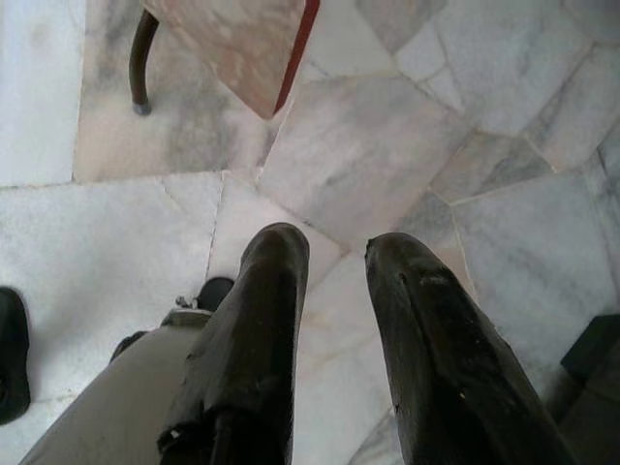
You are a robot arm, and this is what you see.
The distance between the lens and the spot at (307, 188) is 642 mm.
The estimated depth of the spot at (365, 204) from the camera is 657 mm.
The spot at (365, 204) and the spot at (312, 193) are 93 mm apart.
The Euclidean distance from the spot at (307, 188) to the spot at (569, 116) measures 524 mm.
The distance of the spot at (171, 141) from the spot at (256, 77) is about 358 mm.
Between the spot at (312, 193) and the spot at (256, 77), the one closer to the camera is the spot at (256, 77).
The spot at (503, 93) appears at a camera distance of 707 mm.
